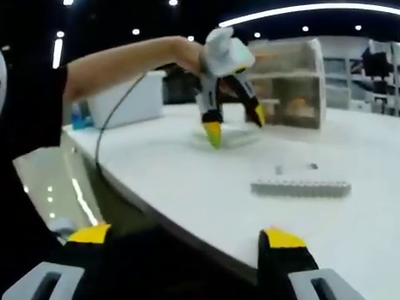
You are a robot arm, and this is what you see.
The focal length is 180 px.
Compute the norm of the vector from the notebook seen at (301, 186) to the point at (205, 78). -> About 9.0 in
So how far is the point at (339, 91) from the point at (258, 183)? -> About 83.5 in
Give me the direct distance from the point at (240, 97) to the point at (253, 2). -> About 151.8 in
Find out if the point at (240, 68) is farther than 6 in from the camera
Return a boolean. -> True
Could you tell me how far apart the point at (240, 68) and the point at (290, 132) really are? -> About 8.9 in
